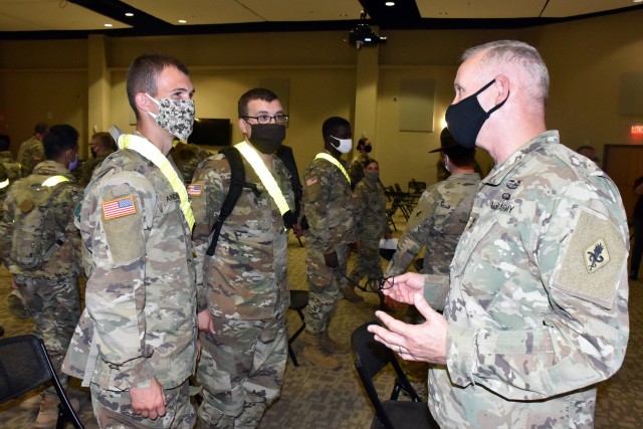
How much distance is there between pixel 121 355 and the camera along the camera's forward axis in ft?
4.99

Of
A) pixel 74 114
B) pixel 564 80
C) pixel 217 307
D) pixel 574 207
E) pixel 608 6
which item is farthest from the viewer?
pixel 74 114

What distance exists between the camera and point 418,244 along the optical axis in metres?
2.96

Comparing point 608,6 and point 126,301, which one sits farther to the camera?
point 608,6

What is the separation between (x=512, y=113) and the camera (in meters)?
1.30

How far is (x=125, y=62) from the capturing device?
14.2 metres

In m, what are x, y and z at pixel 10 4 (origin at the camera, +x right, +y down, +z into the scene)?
(-6.68, -4.51, 10.38)

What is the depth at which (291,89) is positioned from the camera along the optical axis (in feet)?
43.1

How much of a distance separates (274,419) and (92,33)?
1427 centimetres

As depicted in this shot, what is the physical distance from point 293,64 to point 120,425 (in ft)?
40.3

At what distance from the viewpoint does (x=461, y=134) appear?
1416 millimetres

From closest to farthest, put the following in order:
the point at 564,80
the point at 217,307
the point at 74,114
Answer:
the point at 217,307 → the point at 564,80 → the point at 74,114

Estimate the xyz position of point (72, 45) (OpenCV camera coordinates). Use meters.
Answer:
(-7.54, -5.12, 14.63)

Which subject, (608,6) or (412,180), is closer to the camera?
(608,6)

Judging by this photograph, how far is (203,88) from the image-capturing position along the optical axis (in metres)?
13.6

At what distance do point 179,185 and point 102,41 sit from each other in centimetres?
1424

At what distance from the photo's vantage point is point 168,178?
1795 mm

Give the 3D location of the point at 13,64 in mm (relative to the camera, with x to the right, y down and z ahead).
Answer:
(-9700, -4715, 15203)

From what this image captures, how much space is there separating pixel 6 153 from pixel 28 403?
19.2 feet

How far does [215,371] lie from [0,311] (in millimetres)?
3281

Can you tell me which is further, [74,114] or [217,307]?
[74,114]

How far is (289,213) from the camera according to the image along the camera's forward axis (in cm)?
260

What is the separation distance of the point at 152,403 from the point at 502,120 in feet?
4.63
